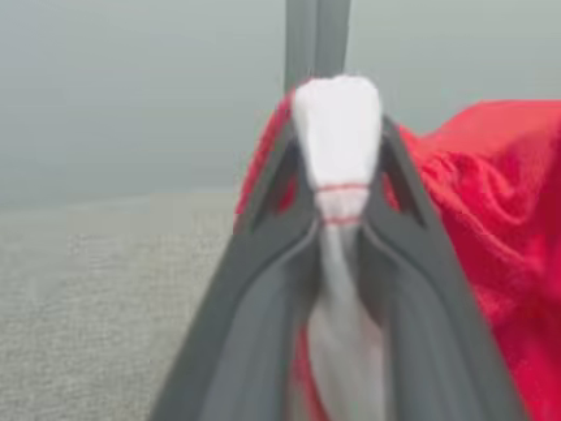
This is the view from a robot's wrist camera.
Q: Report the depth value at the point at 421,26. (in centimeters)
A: About 64.3 centimeters.
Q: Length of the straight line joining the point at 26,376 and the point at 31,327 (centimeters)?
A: The distance is about 2.4 centimeters.
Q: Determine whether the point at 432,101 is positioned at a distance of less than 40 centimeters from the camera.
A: no
